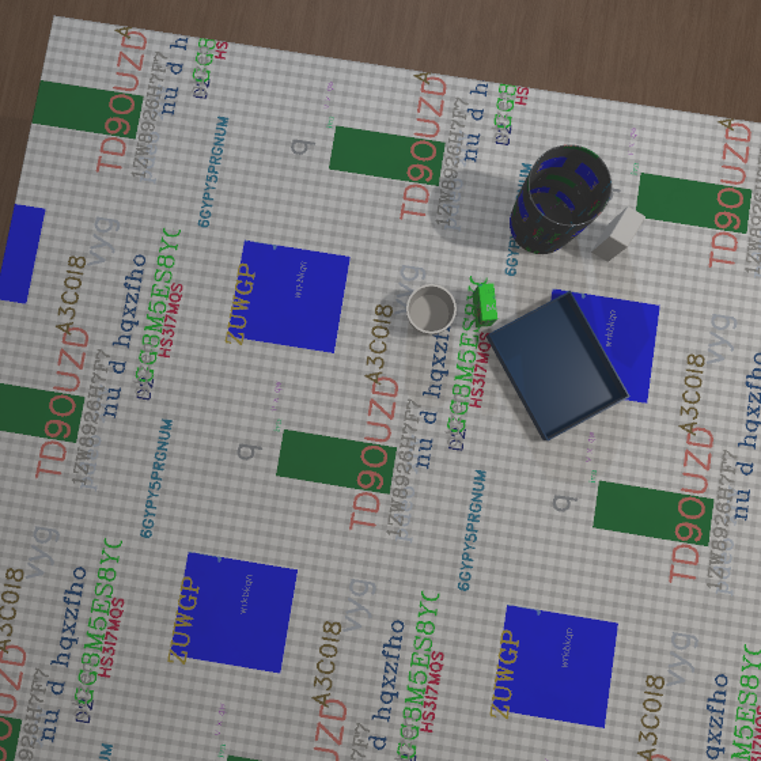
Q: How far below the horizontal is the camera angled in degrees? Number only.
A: 86
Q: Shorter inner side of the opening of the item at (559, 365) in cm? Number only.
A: 10.5
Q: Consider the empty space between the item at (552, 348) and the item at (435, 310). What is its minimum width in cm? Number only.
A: 4.5
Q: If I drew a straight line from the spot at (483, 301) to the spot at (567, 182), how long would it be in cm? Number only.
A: 17.1
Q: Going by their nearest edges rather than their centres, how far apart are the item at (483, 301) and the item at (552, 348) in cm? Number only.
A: 0.8
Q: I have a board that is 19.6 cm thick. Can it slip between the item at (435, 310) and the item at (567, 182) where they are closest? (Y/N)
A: N
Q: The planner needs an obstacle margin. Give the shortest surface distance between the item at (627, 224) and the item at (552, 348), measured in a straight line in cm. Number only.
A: 6.0
